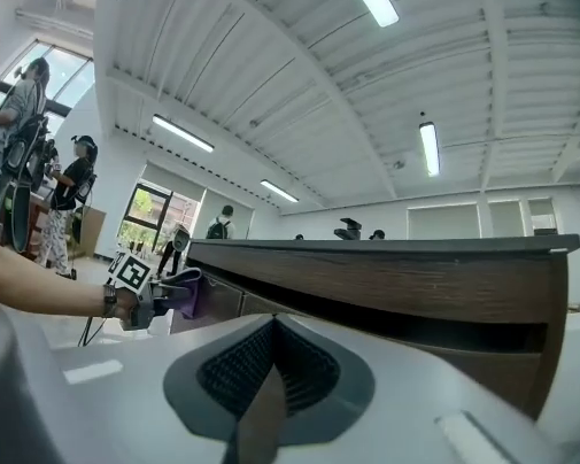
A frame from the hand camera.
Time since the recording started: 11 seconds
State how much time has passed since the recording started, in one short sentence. 11 seconds have passed since the recording started.
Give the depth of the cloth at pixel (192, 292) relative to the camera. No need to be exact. Its depth is about 0.4 m.
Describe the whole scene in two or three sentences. A low, wide-angle view shows a bright white room with a dark wooden piece of furniture in front of the camera. At the left, an arm reaches in with a device carrying a black-and-white marker, and a purple cloth is held against the furniture. Several people are standing in the background, some near the windows.
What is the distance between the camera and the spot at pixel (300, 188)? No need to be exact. Its depth is about 4.2 m.
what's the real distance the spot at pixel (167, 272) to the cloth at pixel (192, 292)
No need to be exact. About 3.7 m, straight-line.
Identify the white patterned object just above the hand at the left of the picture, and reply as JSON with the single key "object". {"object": "black-and-white marker"}
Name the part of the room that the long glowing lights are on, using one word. Ceiling
